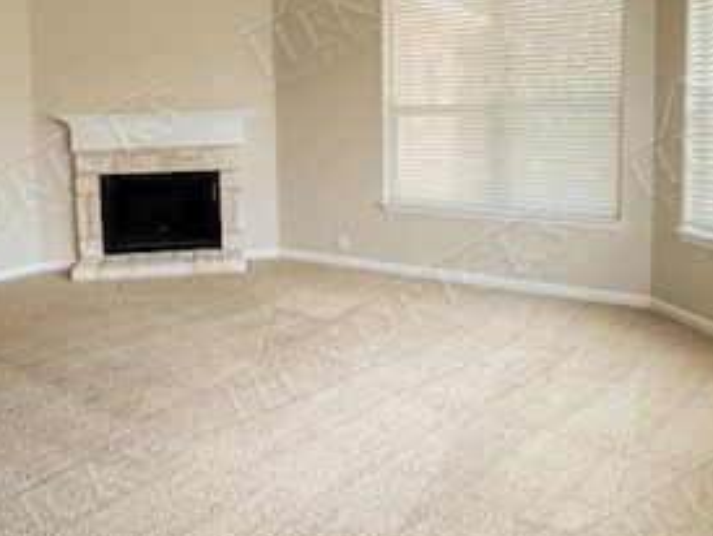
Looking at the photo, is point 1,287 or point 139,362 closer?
point 139,362

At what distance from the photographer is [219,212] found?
5958 mm

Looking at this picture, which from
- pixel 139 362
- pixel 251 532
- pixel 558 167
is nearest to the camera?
pixel 251 532

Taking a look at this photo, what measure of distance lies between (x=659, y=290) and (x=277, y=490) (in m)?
3.07

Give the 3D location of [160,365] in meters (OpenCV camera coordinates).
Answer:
(-1.11, 0.51, 3.85)

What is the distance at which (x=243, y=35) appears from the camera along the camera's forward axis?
5722mm

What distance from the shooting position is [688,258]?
435 cm

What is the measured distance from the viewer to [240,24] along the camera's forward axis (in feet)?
18.7

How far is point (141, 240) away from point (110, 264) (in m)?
0.34

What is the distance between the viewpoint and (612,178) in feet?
15.5

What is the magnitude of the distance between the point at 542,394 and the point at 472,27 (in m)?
2.85

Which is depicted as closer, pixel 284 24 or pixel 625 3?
pixel 625 3

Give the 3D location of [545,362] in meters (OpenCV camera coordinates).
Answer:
(1.00, 0.47, 3.88)

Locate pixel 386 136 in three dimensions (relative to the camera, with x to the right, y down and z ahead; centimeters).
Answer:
(23, -112, 554)

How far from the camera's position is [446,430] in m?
3.16

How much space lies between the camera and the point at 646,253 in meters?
4.68

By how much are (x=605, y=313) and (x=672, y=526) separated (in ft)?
7.51

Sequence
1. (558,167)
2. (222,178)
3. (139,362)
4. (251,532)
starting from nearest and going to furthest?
1. (251,532)
2. (139,362)
3. (558,167)
4. (222,178)

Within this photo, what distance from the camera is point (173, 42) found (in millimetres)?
5618

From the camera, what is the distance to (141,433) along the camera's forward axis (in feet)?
10.2

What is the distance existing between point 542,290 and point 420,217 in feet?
3.62

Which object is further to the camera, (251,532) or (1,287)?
(1,287)

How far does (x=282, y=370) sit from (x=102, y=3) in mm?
3717
